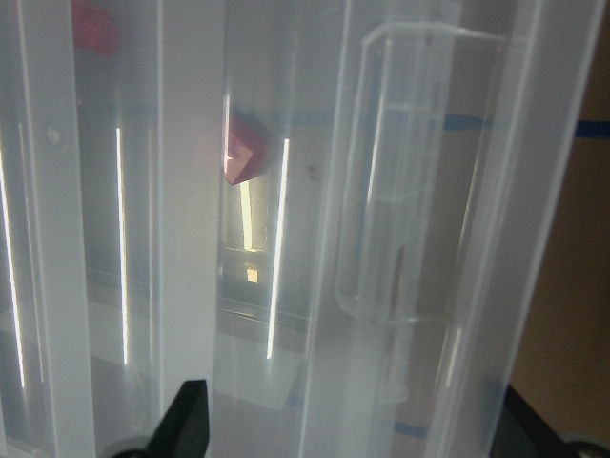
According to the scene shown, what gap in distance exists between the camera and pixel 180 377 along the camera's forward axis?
250mm

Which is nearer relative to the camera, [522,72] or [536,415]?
[536,415]

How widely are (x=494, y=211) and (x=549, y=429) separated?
17.9 cm

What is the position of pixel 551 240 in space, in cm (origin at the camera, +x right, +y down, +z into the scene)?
(15.6, 1.0, 28.5)

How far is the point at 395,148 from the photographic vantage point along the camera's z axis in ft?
0.882

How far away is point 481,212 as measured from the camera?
0.280m

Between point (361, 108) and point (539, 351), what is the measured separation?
207mm

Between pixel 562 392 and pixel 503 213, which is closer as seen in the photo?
pixel 503 213

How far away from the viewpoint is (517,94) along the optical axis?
0.846ft

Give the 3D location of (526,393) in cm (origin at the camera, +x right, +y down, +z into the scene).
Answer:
(15.5, 12.0, 31.5)

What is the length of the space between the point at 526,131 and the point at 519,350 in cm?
15.4

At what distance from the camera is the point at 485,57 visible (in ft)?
0.872

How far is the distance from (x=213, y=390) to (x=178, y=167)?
0.466ft

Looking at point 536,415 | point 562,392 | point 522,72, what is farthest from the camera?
point 562,392

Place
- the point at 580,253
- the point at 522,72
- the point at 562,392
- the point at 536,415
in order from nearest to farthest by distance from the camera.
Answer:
the point at 536,415, the point at 522,72, the point at 580,253, the point at 562,392

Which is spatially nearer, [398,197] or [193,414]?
[193,414]

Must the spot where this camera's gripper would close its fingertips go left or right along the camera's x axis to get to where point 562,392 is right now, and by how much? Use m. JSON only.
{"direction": "right", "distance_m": 0.166}

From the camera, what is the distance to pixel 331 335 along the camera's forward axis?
0.875ft

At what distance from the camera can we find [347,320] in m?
0.271

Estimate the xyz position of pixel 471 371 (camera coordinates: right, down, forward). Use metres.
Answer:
(0.099, 0.089, 0.270)

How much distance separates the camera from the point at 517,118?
0.256m

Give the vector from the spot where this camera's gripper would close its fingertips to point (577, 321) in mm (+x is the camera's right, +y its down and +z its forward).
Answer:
(167, 3, 133)

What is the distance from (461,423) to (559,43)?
21.4 cm

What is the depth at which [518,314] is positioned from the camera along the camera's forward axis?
0.932ft

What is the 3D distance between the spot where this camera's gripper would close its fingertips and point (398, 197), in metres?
0.146

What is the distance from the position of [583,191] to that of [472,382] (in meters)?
0.156

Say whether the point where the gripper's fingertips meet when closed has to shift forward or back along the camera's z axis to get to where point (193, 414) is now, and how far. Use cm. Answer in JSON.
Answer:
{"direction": "back", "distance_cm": 3.1}
